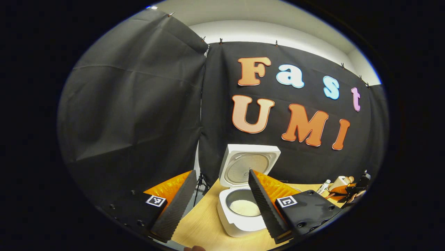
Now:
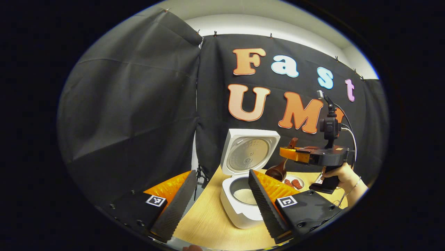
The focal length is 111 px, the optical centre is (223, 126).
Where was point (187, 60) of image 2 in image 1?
[193, 70]
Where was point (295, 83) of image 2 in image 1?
[300, 94]
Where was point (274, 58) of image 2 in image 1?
[280, 67]
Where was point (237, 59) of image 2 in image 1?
[242, 69]
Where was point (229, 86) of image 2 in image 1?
[233, 97]
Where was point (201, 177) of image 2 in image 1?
[202, 185]
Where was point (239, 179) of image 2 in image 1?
[236, 190]
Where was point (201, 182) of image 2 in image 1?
[202, 189]
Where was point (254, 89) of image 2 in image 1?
[258, 100]
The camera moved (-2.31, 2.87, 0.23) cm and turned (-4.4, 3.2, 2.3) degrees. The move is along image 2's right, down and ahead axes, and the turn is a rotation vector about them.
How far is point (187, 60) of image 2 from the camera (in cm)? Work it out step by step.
In image 1: (193, 70)
Lens distortion: too large to triangulate
Depth: about 64.7 cm
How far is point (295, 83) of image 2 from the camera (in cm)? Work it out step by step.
In image 1: (300, 94)
Lens distortion: too large to triangulate
Depth: about 64.9 cm
